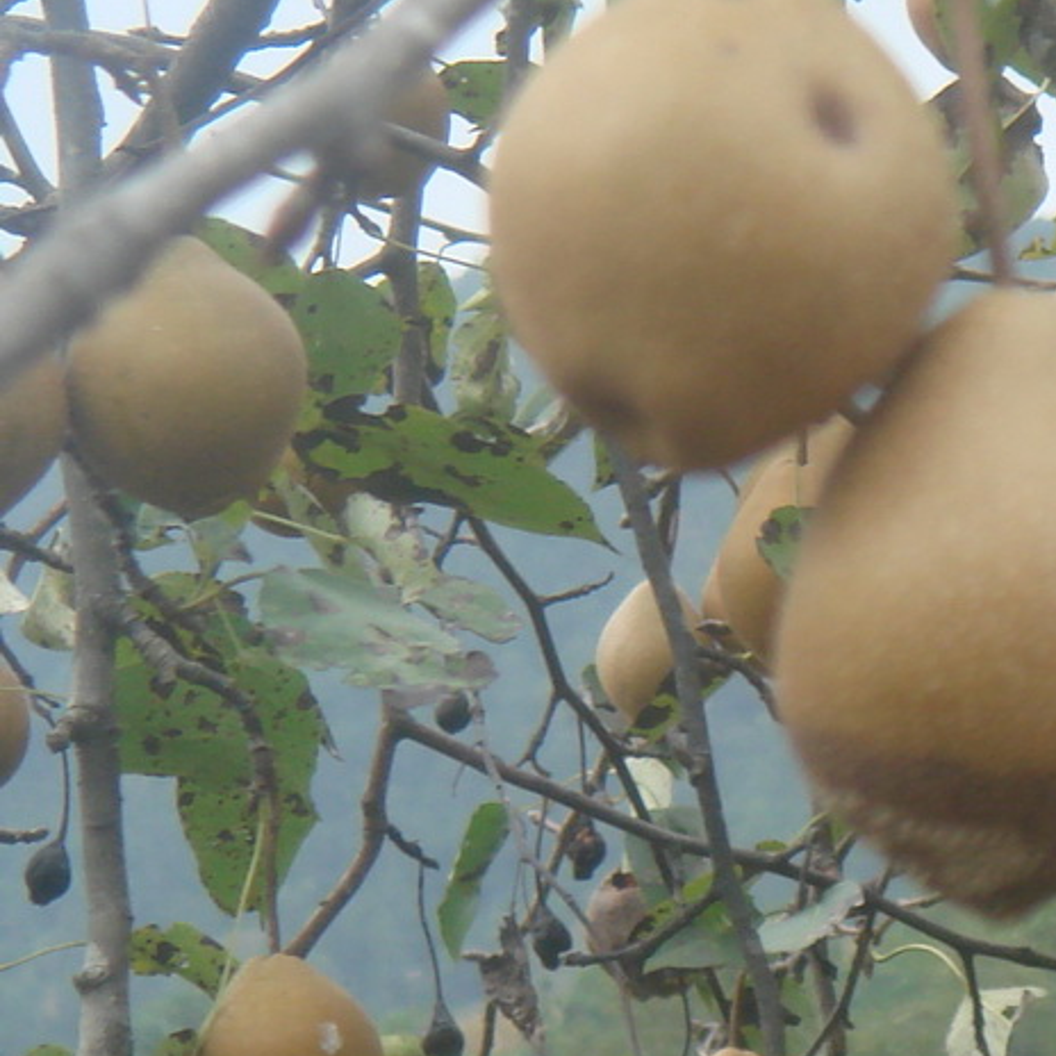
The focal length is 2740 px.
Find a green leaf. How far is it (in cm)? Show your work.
Location: (221, 740)
Opposite edges: (171, 574), (262, 895)
Apparent size = sqrt((262 - 171)^2 + (895 - 574)^2) = 334 px
True size ≈ 9.6 cm
Distance = focal length * true size / apparent size = 2740 * 9.6 / 334 = 78.8 cm
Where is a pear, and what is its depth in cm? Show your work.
Location: (1004, 613)
Opposite edges: (982, 909), (1027, 294)
Apparent size = sqrt((1027 - 982)^2 + (909 - 294)^2) = 617 px
True size ≈ 8.5 cm
Distance = focal length * true size / apparent size = 2740 * 8.5 / 617 = 37.7 cm
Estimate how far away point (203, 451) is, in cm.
63.0
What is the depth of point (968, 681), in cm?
36.8
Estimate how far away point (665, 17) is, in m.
0.374
